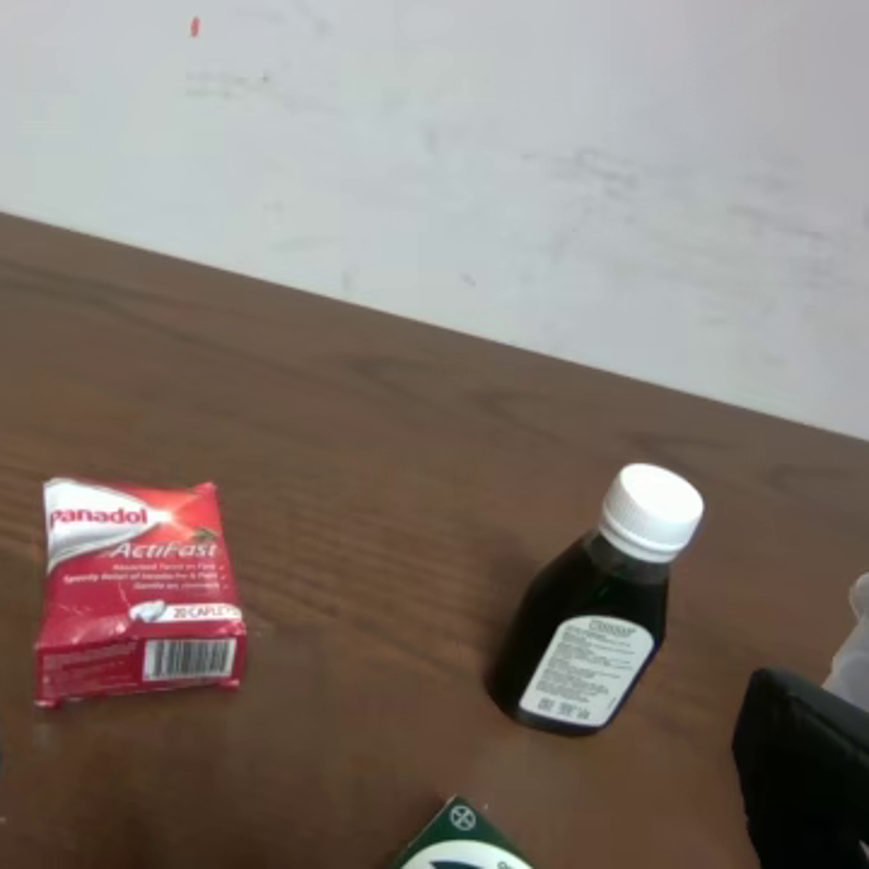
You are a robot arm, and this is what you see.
the bottle distance from viewpoint	0.270 m
distance between the bottle at x=607, y=602 and the red box at x=141, y=592	0.162 m
the red box est. width	0.066 m
the red box z distance from camera	0.273 m
